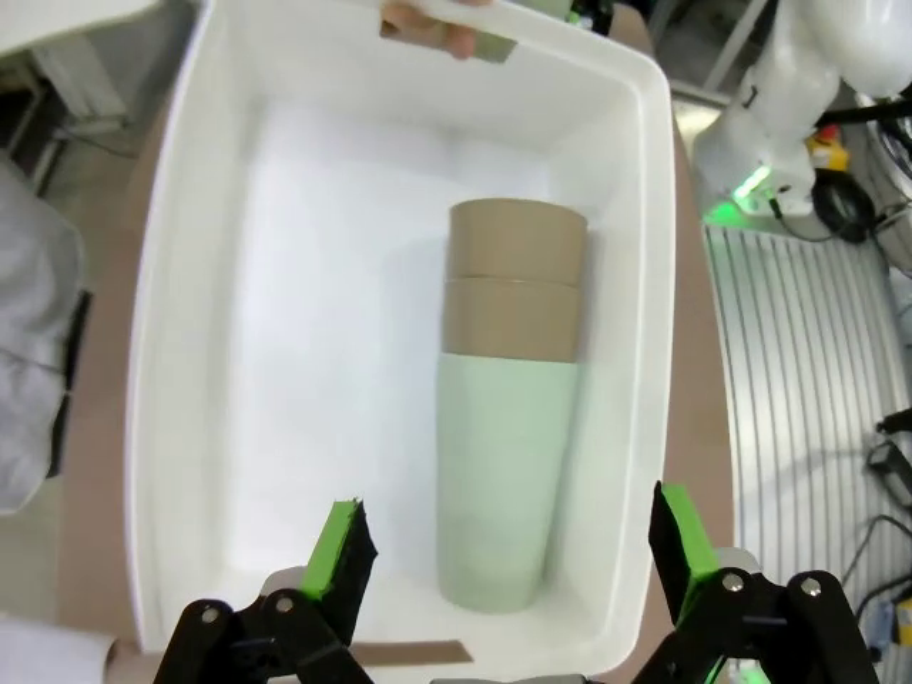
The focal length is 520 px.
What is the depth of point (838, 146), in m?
0.667
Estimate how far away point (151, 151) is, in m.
0.485
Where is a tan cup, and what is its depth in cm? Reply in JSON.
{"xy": [499, 319], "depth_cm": 25.9}
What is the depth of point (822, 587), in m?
0.076
